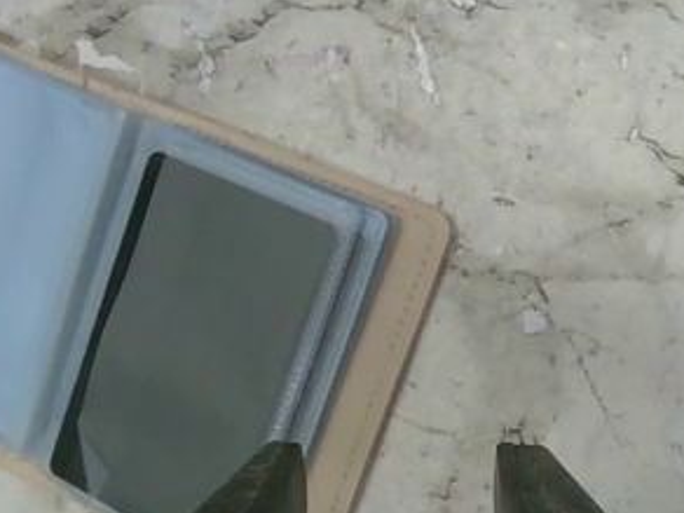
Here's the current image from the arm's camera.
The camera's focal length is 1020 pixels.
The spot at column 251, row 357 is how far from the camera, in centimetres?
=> 23.6 centimetres or so.
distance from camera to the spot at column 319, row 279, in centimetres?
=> About 23.0 centimetres.
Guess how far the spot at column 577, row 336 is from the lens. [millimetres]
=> The depth is 218 millimetres.
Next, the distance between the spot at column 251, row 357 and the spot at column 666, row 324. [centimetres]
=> Roughly 9.4 centimetres in a straight line.
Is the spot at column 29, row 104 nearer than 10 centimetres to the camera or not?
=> No
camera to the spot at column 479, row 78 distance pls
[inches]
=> It's about 9.0 inches away.
